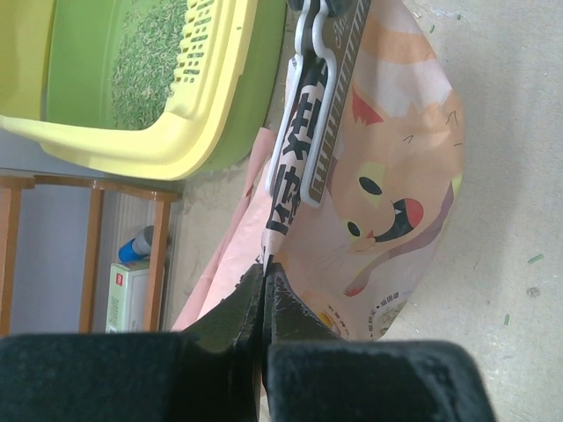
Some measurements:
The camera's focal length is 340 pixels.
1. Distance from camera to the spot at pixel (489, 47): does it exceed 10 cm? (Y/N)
Y
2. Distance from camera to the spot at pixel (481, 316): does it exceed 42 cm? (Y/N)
N
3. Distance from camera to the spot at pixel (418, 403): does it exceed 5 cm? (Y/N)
N
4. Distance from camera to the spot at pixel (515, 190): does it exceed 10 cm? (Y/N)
Y
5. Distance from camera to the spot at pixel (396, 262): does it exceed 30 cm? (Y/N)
N
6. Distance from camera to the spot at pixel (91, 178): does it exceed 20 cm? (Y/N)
Y
